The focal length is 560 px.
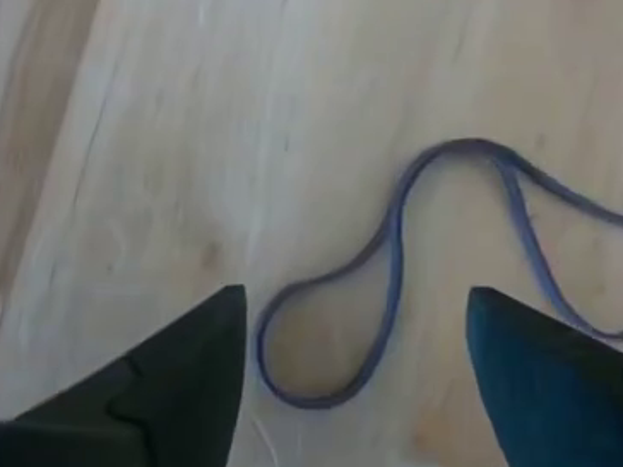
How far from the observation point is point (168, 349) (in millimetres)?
77

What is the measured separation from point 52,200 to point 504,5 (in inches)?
4.56

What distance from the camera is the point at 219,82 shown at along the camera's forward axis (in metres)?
0.117

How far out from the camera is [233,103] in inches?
4.62

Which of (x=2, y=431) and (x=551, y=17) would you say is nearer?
(x=2, y=431)

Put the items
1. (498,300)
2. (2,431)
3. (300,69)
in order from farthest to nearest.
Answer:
1. (300,69)
2. (498,300)
3. (2,431)

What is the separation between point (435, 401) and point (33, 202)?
98 millimetres

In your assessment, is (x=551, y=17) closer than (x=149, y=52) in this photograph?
No

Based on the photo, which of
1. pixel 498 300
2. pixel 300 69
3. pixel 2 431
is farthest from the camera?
pixel 300 69

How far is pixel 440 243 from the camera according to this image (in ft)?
0.435

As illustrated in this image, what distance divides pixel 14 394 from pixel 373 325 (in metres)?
0.075

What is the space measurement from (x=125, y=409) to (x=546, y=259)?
115 mm

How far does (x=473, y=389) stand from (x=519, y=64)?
0.269 feet

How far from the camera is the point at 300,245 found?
12.2 centimetres

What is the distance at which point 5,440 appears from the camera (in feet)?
0.116

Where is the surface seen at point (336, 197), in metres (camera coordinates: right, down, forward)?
(0.006, -0.008, 0.125)

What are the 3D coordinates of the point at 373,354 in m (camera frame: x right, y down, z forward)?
(0.014, 0.028, 0.128)

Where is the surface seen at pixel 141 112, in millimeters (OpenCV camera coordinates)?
(-35, -25, 112)

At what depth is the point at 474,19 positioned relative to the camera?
0.444 feet

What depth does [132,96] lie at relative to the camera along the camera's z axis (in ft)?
0.365

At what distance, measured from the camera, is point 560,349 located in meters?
0.078

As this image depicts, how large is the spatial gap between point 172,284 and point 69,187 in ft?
0.091

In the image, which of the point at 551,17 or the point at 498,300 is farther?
the point at 551,17
